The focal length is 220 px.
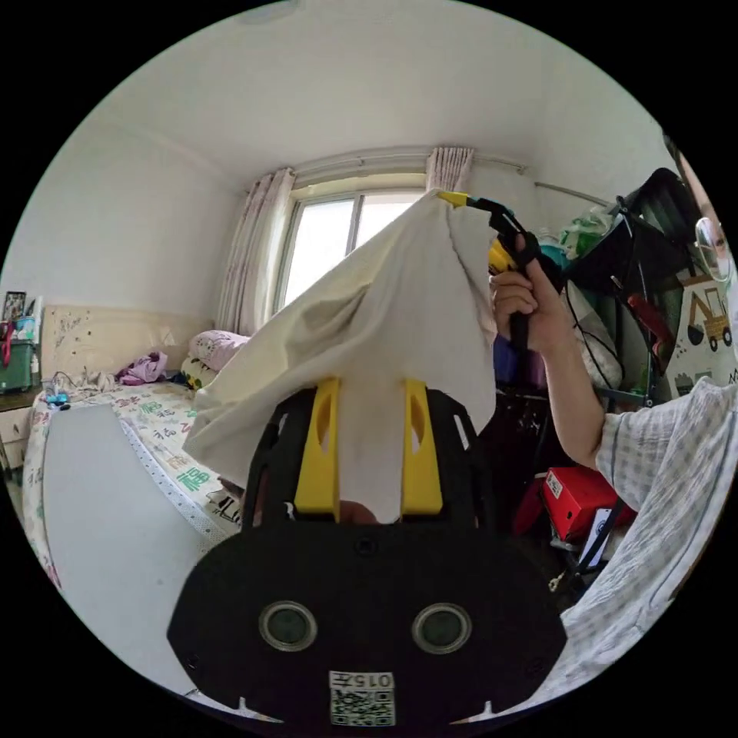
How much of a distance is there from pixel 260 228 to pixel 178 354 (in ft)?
4.979

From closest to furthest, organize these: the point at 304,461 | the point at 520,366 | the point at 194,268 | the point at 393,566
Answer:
the point at 393,566 < the point at 304,461 < the point at 520,366 < the point at 194,268

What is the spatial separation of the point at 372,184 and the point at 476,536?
267.7cm

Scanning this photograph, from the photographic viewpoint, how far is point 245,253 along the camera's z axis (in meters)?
1.800

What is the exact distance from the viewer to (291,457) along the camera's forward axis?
0.074 meters

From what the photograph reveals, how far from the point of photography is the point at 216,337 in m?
1.414

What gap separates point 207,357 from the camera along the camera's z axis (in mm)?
1363

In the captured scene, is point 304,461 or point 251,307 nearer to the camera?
point 304,461

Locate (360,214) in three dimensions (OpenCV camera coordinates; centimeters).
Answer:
(-10.9, -166.0, 187.8)

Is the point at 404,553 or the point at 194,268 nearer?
the point at 404,553

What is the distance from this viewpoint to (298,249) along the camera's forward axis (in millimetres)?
2066

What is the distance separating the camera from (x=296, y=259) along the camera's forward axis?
2.069m

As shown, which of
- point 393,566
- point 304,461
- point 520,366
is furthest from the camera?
point 520,366

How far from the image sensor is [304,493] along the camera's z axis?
63mm

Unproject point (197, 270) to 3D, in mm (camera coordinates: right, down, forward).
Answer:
(-1948, -1169, 1762)

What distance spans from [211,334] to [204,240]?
1351 mm

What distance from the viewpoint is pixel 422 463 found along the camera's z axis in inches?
2.90

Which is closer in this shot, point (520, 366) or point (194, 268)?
point (520, 366)

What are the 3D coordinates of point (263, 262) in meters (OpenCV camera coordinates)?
(-1.054, -1.094, 1.781)

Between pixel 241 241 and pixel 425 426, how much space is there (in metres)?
2.664

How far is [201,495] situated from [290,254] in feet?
7.702

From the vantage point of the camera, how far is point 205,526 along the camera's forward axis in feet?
1.119

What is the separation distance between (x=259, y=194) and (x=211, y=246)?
805 mm
